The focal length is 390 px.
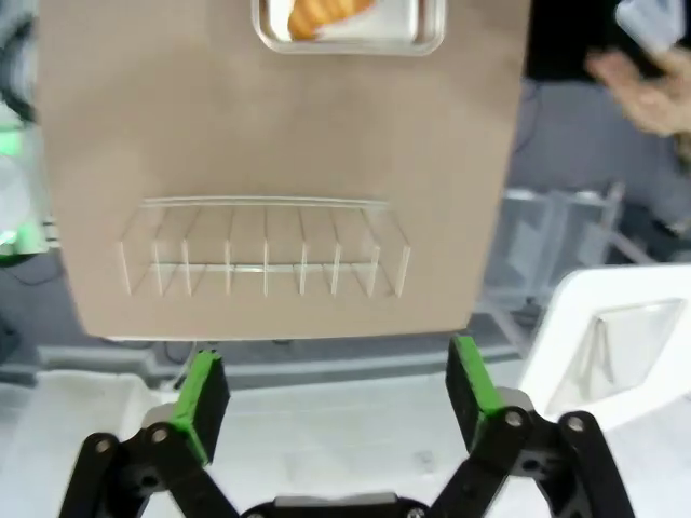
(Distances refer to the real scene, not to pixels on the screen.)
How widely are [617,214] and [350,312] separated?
159.8 centimetres

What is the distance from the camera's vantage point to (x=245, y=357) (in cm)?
172.9

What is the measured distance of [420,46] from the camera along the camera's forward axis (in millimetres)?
380

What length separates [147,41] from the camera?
0.341 m

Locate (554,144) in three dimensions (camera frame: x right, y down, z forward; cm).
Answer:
(79.6, -47.4, 134.0)

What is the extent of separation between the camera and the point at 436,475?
56.31 inches

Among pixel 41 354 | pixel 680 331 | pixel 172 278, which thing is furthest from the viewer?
pixel 41 354

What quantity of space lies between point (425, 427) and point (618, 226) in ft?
4.315

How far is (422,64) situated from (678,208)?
84.38 inches

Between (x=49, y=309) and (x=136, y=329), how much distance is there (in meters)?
1.391

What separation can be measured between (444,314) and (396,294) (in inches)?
3.38

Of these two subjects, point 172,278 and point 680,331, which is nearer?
point 172,278

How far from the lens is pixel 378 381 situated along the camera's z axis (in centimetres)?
186.0

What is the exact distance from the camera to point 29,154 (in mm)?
461

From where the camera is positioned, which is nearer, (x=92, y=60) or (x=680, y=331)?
(x=92, y=60)

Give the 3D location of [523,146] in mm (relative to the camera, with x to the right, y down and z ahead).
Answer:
(646, -447, 1326)

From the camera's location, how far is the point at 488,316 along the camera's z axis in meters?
1.833

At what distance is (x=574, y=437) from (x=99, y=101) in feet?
1.650

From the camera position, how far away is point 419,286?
1.748ft

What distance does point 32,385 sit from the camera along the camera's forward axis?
57.89 inches

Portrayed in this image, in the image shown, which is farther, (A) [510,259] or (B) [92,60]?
(A) [510,259]

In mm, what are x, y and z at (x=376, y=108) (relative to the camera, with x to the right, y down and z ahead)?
(29, -176, 416)

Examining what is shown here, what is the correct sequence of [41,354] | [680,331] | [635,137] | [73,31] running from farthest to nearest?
[41,354]
[635,137]
[680,331]
[73,31]
